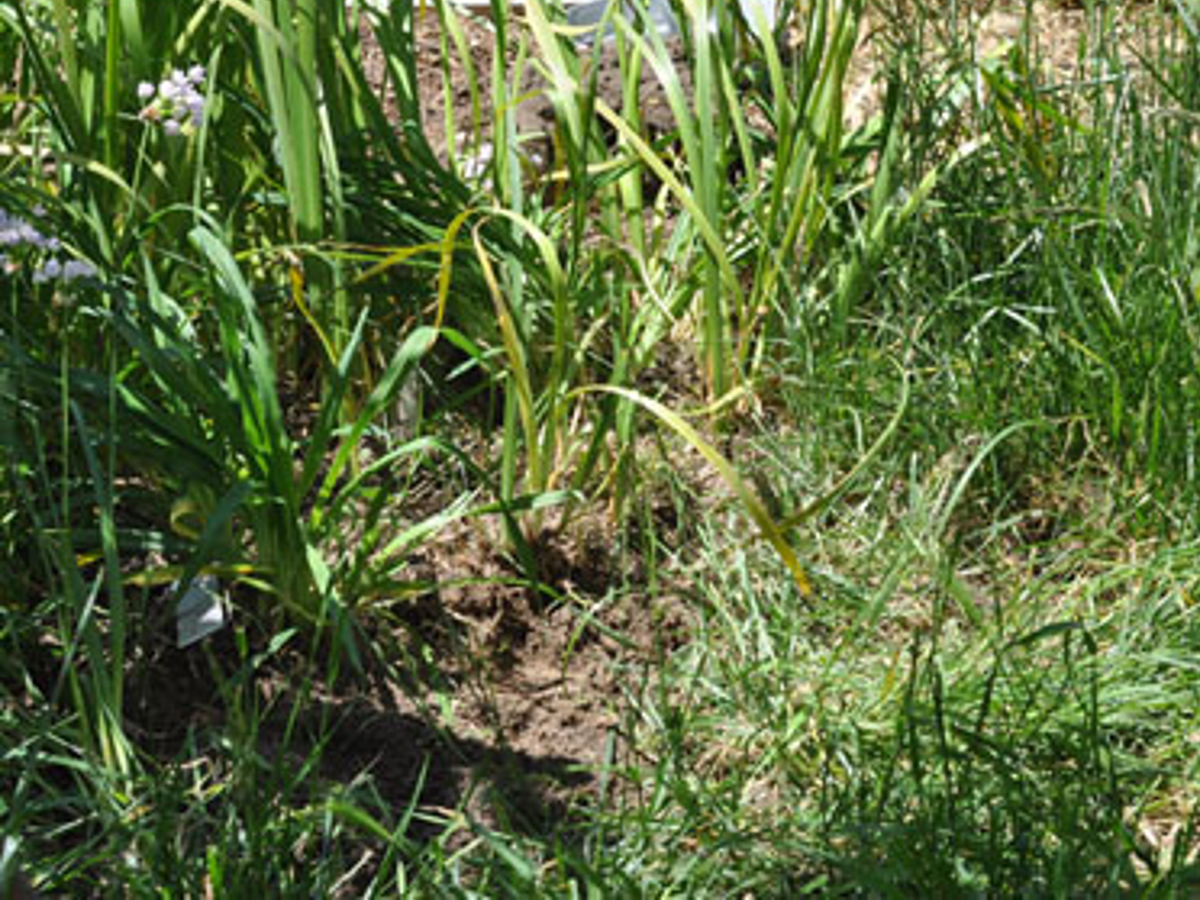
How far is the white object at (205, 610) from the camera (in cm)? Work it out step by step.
Endpoints: (202, 575), (202, 641)
Physical size: about 7.3 cm
Size in pixels = 641 - 575 = 66 px
Focal length: about 2030 px
Depth = focal length * physical size / size in pixels = 2030 * 7.3 / 66 = 224.5 cm
